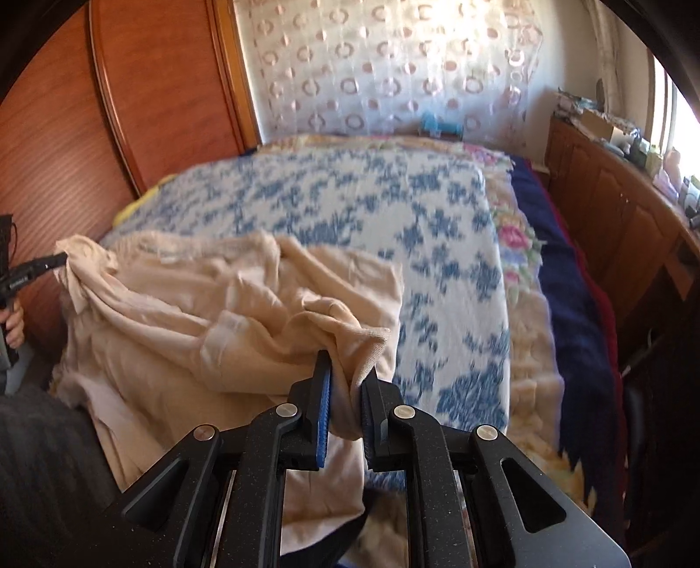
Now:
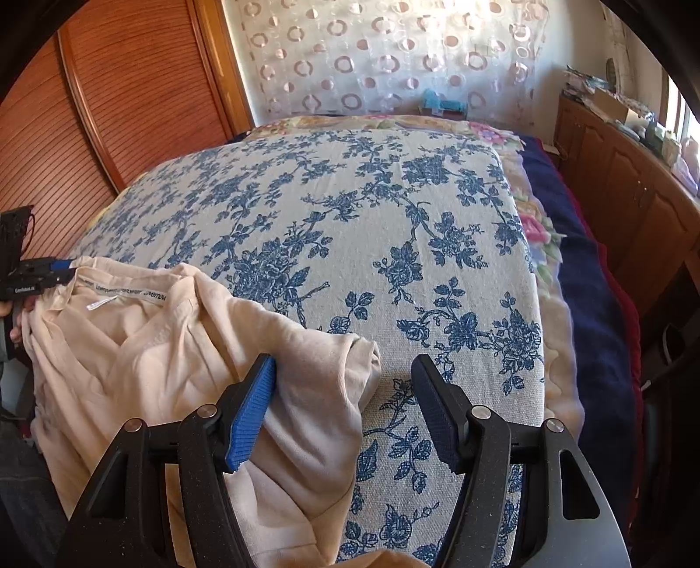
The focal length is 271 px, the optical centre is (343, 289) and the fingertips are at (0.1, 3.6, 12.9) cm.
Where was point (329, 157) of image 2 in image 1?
[352, 170]
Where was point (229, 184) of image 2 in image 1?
[273, 185]
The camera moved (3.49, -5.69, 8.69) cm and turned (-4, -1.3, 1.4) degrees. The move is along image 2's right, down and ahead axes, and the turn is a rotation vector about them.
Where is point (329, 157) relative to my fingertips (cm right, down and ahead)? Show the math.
Match in image 1: (352, 170)
Lens distortion: too large to triangulate
Depth ≈ 28.6 cm
Right of the camera ≈ -1.5 cm
Down from the camera ≈ -15.4 cm
Offset = (right, down, depth) - fingertips = (-1.5, -15.4, 28.6) - (0.1, 3.6, 12.9) = (-1.6, -19.0, 15.7) cm
Between the fingers? no
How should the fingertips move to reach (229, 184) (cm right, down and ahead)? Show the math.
Match in image 1: (273, 185)
Lens distortion: too large to triangulate
Depth ≈ 28.8 cm
Right of the camera ≈ -13.8 cm
Down from the camera ≈ -12.8 cm
Offset = (right, down, depth) - fingertips = (-13.8, -12.8, 28.8) - (0.1, 3.6, 12.9) = (-13.9, -16.4, 15.9) cm
Between the fingers? no
